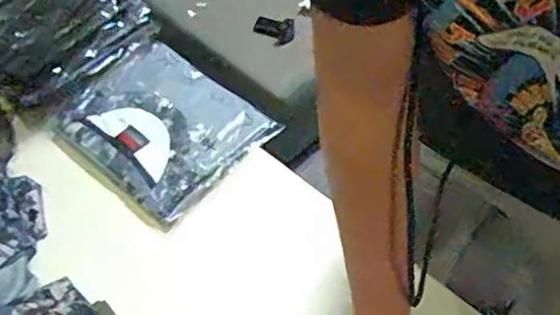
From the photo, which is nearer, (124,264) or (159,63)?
(124,264)

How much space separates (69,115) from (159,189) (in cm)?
17.4

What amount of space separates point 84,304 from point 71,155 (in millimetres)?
211

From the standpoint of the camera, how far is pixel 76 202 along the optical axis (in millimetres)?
738

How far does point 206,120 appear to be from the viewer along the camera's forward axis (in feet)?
2.491

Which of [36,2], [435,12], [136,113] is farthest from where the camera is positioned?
[136,113]

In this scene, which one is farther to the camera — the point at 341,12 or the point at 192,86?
the point at 192,86

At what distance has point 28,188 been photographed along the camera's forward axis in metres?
0.735

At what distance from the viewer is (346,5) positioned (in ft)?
1.196

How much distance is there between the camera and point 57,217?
0.716 meters

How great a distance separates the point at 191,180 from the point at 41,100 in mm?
235

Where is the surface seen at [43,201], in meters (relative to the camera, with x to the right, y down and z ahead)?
(-0.289, 0.055, 0.724)

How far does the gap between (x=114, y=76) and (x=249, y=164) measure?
22.8 centimetres

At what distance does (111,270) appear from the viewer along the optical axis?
2.235ft

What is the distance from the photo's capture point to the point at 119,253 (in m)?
0.703

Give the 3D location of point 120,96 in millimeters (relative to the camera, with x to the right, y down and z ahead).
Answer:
(-210, -79, 788)

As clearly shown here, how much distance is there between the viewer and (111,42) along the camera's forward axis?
82.1cm

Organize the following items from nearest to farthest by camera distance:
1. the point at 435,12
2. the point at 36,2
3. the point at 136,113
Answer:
the point at 435,12 → the point at 36,2 → the point at 136,113

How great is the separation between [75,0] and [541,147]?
575 mm

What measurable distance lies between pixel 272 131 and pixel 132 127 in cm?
18.0

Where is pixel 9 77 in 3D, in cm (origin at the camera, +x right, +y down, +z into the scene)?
(-33.2, -9.6, 73.9)

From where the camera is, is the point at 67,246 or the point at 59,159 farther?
the point at 59,159

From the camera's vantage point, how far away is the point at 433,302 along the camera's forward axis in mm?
604
